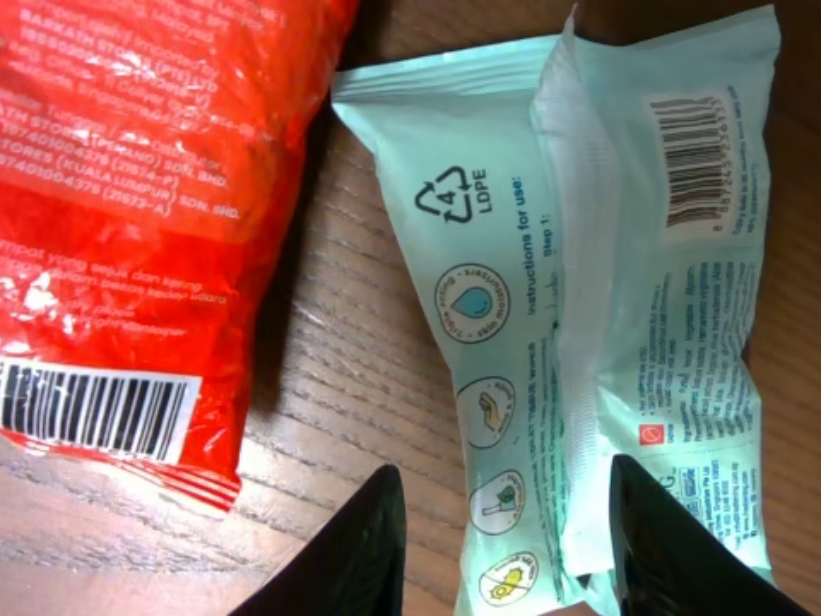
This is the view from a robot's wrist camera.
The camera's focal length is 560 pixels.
If the wipes pack at (570, 153) were knocked straight sideways toward the closer of the photo's left and right edges, which edge would it head for, left or right? Answer: right
Zoomed in at the bottom of this image and scrolling up, which of the wipes pack at (570, 153) or the barcode at (117, 411) comes into view first? Answer: the barcode
If you cut the picture in two and binned the half with the barcode at (117, 411), which half, left or right, did you bin? Answer: left
